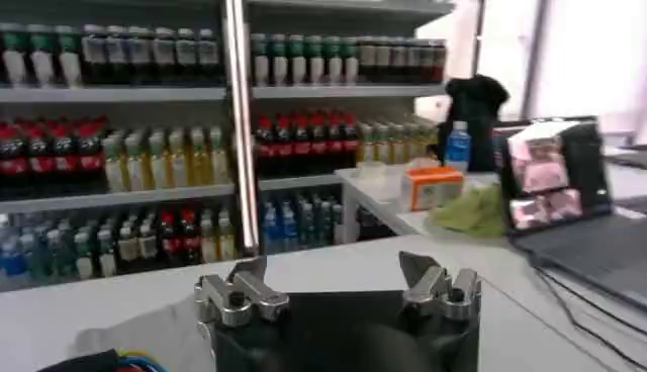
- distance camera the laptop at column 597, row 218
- 29.4 inches
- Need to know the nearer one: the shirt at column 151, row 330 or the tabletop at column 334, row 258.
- the shirt
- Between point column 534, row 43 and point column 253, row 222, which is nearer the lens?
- point column 253, row 222
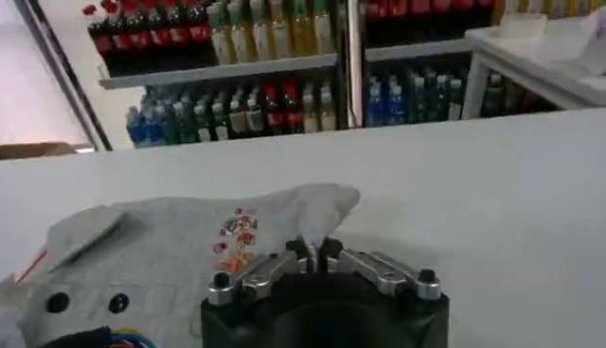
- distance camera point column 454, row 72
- 47.8 inches
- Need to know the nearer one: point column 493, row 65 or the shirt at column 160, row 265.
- the shirt at column 160, row 265
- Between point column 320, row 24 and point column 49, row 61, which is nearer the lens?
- point column 320, row 24
